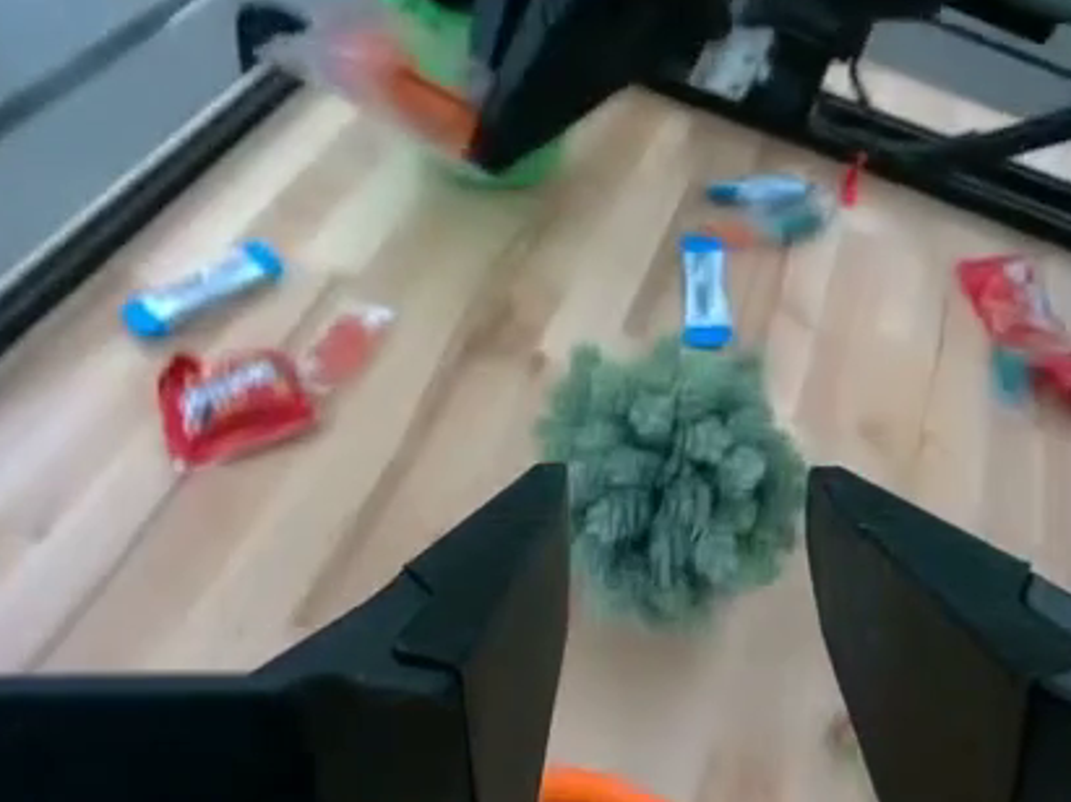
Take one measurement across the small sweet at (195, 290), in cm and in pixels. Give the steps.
Real size ≈ 9.7 cm
Edges: (128, 324), (275, 252)
Size in the image = √((275 − 128)² + (324 − 252)²) = 164 px
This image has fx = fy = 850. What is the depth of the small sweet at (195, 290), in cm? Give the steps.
Depth = focal length × real size ÷ size in the image = 850 × 9.7 ÷ 164 = 50.3 cm
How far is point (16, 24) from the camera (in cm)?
192.8
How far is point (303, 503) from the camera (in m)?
0.463
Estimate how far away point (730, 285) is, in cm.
62.9
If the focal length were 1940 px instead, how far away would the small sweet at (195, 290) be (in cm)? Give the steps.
Depth = focal length × real size ÷ size in the image = 1940 × 9.7 ÷ 164 = 114.7 cm
